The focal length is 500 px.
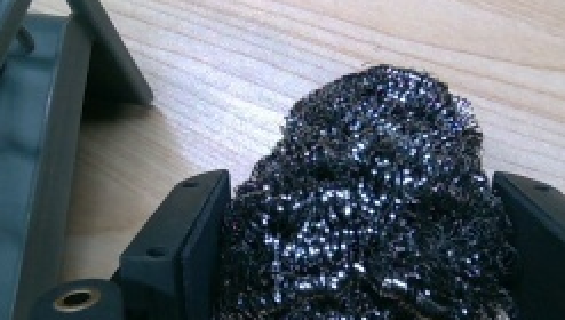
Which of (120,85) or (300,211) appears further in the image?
(120,85)

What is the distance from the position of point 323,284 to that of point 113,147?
0.303 feet

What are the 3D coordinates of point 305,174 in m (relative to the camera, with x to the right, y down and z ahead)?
(0.004, 0.003, 0.084)

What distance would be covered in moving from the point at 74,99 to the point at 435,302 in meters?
0.088

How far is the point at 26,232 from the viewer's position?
104 mm

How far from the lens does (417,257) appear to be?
0.242 ft

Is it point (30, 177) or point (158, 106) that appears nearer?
point (30, 177)

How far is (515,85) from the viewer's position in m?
0.139

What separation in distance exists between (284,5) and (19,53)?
79 mm

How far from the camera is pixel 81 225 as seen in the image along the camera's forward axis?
0.136 metres

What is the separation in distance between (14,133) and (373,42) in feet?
0.321

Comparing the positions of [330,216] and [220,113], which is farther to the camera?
[220,113]

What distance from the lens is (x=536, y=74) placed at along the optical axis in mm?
140

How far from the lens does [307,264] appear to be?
0.248 feet

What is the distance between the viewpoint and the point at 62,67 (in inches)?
4.30

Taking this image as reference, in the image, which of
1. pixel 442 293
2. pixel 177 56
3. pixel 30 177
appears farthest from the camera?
pixel 177 56

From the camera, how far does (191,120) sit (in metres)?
0.146

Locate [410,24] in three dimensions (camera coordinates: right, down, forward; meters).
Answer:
(0.039, -0.041, 0.151)

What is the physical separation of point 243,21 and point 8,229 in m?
0.090

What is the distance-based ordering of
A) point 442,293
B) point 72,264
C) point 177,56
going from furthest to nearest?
point 177,56
point 72,264
point 442,293

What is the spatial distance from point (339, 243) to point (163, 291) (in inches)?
1.06

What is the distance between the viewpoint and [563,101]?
13.5 cm

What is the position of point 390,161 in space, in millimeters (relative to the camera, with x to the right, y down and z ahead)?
(18, 0, 82)
